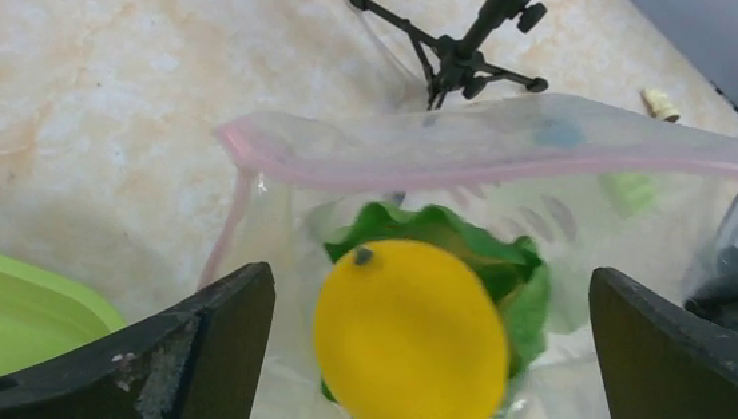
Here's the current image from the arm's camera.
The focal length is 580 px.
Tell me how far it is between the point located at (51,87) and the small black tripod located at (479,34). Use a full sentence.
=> Measured in 3D, the distance from the point located at (51,87) to the small black tripod located at (479,34) is 12.0in.
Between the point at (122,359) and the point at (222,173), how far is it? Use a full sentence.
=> The point at (222,173) and the point at (122,359) sit about 14.3in from each other.
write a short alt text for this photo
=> a clear plastic bag with a round yellow item and something leafy green inside, seen between two dark gripper fingers.
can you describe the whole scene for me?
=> a gripper's two dark fingers are on either side of a clear plastic bag holding a round yellow item and a wavy green leafy one. the surface behind is cream with a marbled look, and the black legs of a stand show at the top. part of a bright green object is visible on the left.
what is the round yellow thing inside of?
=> a see-through plastic bag with a pinkish edge
